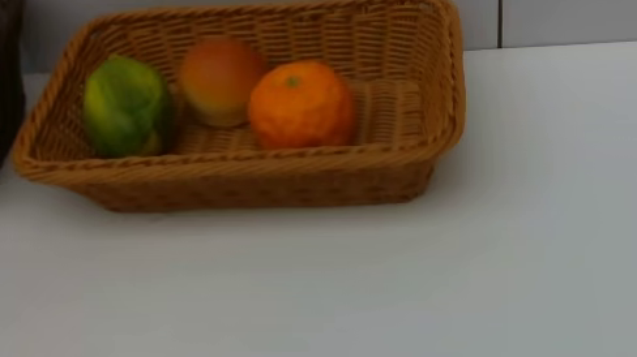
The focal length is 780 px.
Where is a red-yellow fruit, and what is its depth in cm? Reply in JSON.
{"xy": [218, 74], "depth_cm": 59.0}
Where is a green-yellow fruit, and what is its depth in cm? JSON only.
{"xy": [125, 106], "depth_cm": 53.9}
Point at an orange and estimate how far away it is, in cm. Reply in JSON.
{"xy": [302, 106], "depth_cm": 53.5}
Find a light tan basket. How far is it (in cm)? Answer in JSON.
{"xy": [260, 177], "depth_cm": 51.0}
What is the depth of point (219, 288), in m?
0.51
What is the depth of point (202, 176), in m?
0.50
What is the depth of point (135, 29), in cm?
62.9
